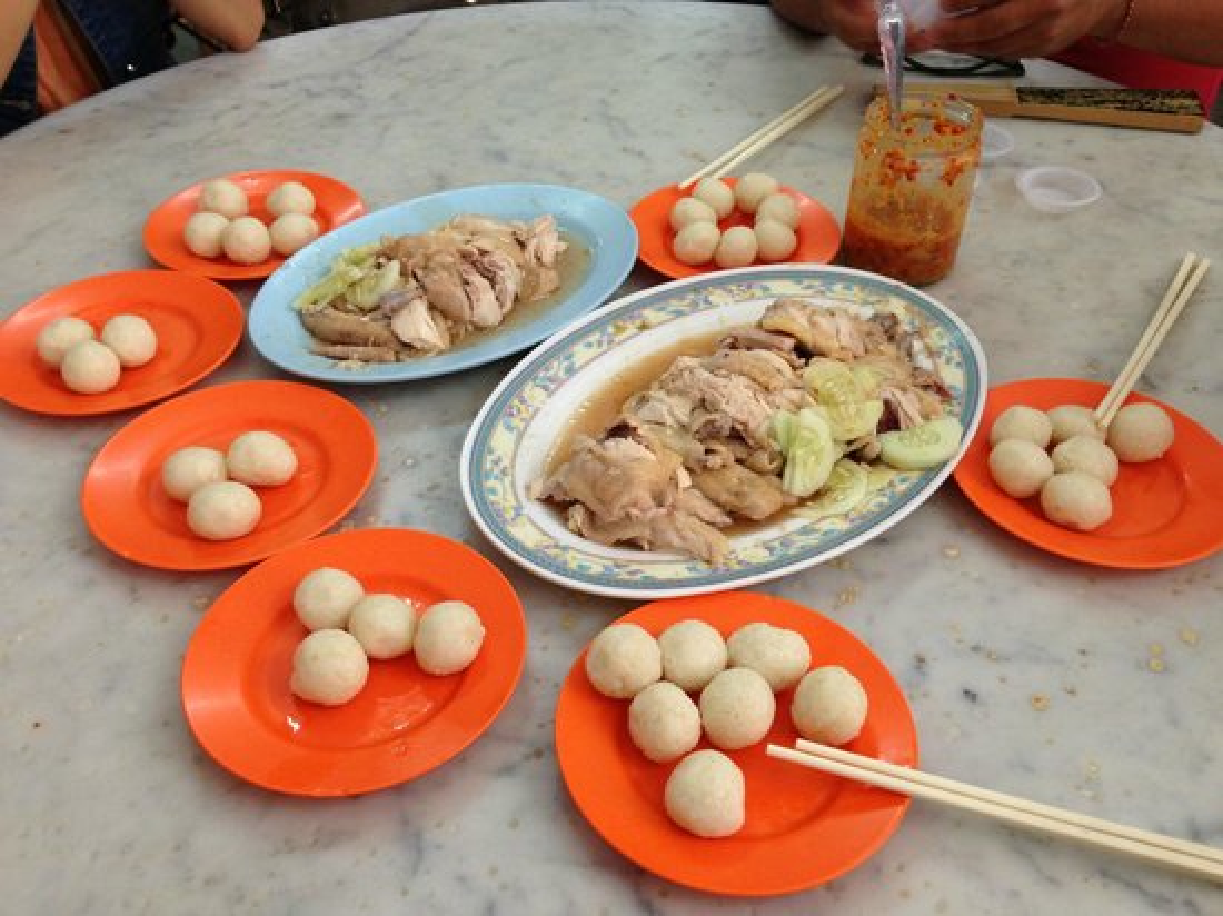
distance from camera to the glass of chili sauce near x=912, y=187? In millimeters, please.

923 millimeters.

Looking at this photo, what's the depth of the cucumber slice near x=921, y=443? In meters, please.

It's roughly 0.786 meters from the lens.

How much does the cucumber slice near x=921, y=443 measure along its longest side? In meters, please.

That's around 0.052 meters.

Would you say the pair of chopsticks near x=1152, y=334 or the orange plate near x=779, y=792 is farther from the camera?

That would be the pair of chopsticks.

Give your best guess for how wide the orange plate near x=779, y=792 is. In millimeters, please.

Roughly 173 millimeters.

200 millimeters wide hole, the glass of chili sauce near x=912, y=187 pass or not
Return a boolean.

true

